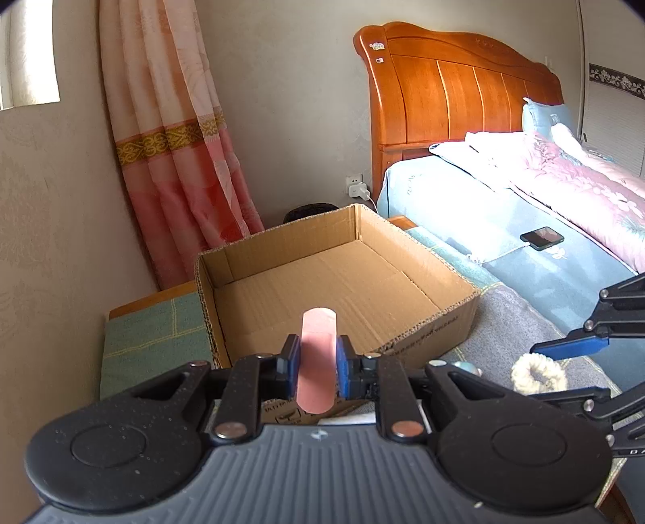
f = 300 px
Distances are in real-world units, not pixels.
d(pixel (483, 314), pixel (365, 231)): 211 mm
d(pixel (186, 414), pixel (204, 164)): 768 mm
d(pixel (486, 127), pixel (542, 463)): 1635 mm
depth at pixel (542, 463): 39 mm
